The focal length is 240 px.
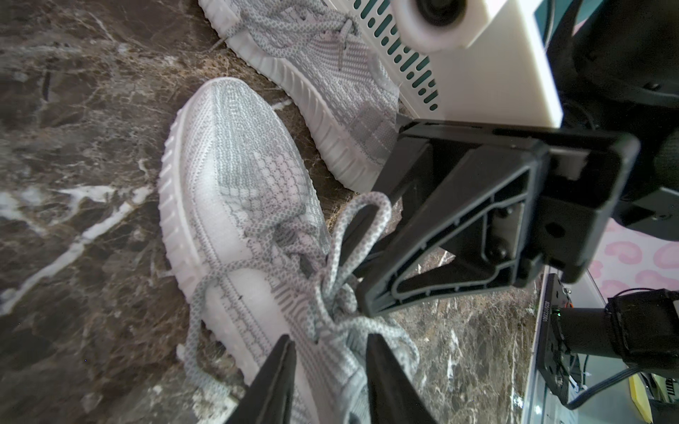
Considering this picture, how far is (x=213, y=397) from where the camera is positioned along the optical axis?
0.426 ft

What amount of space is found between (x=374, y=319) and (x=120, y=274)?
13.0 centimetres

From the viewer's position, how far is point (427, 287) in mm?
109

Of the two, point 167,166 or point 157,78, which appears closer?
point 167,166

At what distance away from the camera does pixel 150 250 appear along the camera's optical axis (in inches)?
5.19

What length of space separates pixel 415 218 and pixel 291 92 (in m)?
0.155

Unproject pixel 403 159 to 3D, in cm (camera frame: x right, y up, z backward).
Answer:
(3.7, 2.5, -12.3)

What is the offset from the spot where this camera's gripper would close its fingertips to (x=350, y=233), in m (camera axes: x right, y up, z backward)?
(0.009, 0.041, -0.016)

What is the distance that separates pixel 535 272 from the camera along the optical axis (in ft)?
0.352

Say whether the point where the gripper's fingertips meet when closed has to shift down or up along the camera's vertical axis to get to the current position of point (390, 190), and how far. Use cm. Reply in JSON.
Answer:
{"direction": "up", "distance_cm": 5.9}

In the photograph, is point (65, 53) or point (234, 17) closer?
point (65, 53)

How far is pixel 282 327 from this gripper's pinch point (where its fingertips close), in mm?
31

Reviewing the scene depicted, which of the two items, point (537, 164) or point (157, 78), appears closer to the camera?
point (537, 164)

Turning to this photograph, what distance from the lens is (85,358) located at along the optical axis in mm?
108

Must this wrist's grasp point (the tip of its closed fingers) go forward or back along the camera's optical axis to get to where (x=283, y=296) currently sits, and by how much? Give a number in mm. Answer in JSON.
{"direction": "forward", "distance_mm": 23}

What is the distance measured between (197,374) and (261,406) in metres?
0.094

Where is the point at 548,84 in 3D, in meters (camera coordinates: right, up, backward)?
(0.080, 0.044, -0.087)

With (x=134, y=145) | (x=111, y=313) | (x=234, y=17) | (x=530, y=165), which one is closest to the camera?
(x=530, y=165)

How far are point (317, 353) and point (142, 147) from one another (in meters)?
0.148

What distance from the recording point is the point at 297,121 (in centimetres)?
21.1

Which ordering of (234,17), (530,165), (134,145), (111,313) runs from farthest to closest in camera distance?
(234,17) > (134,145) > (111,313) > (530,165)

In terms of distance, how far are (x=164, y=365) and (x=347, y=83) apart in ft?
0.633

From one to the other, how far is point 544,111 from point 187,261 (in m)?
0.173

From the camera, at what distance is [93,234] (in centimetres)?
12.1

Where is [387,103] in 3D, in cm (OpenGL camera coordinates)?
(3.8, 6.9, -16.3)

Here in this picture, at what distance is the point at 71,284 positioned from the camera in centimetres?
11.2

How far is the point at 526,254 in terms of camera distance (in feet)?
0.352
